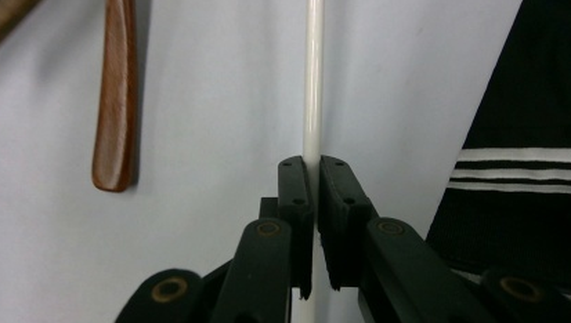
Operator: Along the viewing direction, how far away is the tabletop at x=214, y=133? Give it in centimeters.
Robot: 13.0cm.
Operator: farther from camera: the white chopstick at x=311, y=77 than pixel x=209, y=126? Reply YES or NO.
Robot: NO.
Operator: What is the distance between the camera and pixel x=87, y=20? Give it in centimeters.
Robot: 12.3cm.
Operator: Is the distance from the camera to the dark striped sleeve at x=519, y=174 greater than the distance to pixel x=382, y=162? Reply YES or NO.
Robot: YES.
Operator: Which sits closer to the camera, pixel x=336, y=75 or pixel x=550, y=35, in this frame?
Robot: Pixel x=336, y=75.
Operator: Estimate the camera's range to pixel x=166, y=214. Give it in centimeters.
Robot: 13.6cm.
